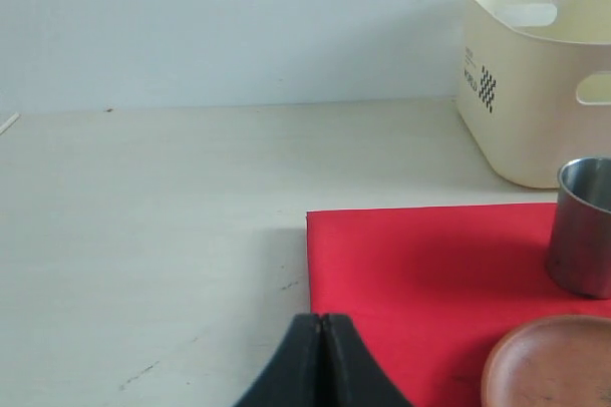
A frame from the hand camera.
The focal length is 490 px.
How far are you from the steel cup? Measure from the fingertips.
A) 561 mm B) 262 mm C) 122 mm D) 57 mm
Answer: B)
